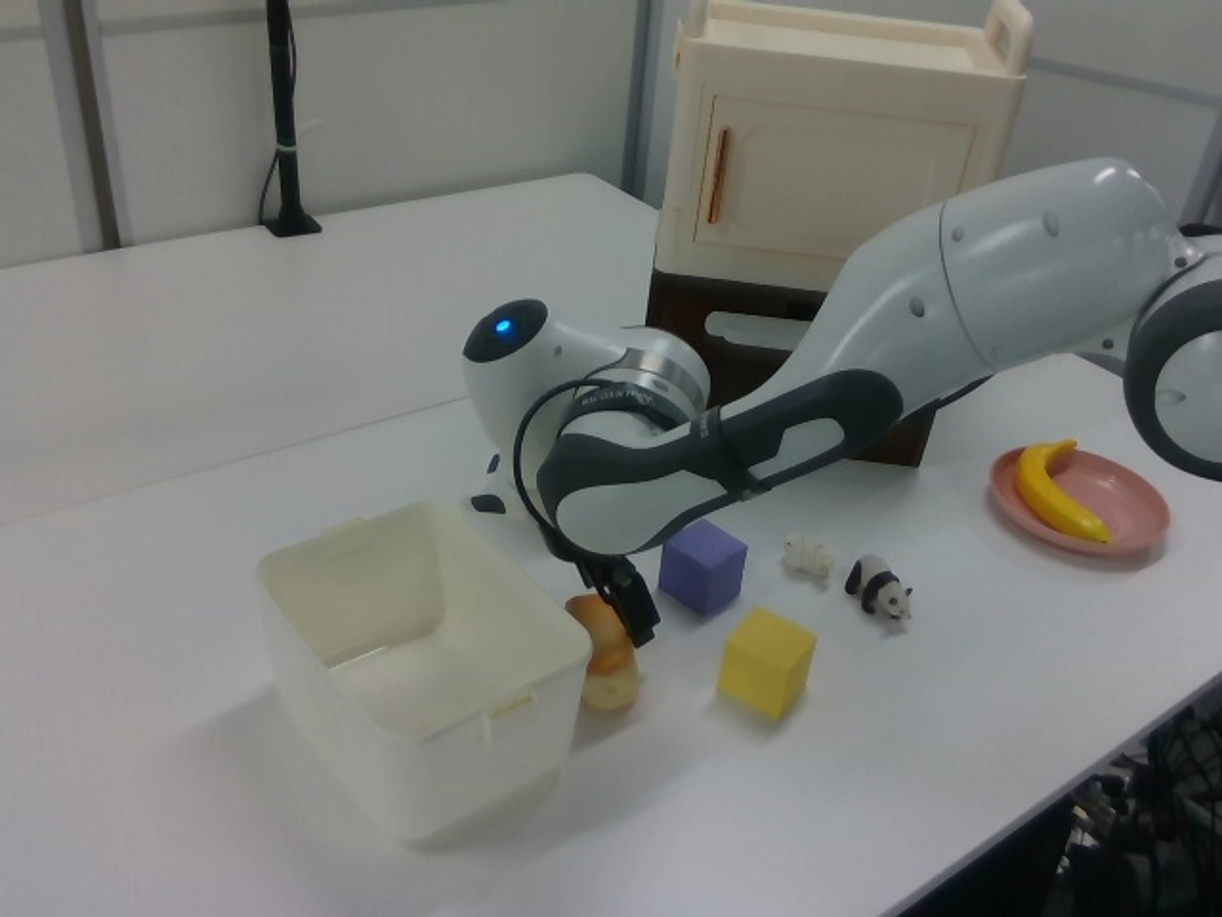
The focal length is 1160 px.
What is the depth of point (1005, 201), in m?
0.661
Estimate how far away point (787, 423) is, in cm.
70.7
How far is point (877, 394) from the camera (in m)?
0.690
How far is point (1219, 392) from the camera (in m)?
0.563
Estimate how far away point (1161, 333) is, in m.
0.586
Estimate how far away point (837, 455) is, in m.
0.723
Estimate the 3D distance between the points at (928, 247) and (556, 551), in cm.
42.7
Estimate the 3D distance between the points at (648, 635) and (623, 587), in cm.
8.5
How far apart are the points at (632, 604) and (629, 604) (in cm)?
0.5
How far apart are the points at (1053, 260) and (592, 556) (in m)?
0.461
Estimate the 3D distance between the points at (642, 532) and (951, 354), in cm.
23.0
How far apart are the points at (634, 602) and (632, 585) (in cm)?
2.0
